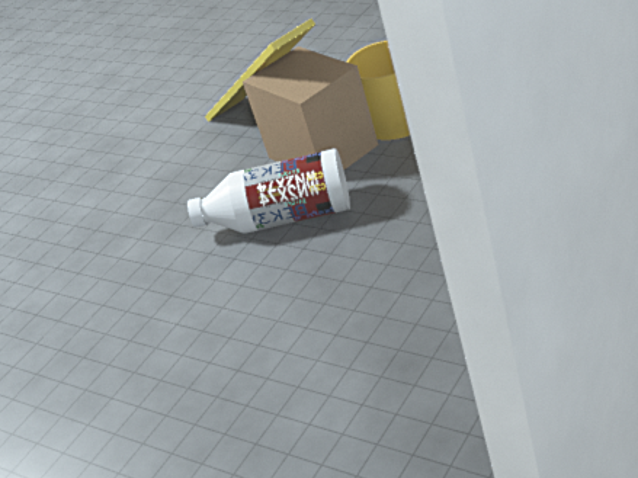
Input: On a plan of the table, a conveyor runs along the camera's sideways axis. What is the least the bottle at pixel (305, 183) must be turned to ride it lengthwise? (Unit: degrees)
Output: 2
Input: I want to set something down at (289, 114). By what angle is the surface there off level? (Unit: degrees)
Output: 90
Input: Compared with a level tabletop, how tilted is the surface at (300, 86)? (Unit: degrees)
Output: 0
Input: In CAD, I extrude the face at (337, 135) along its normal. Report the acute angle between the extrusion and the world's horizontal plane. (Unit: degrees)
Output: 0
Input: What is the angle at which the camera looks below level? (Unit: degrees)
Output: 36
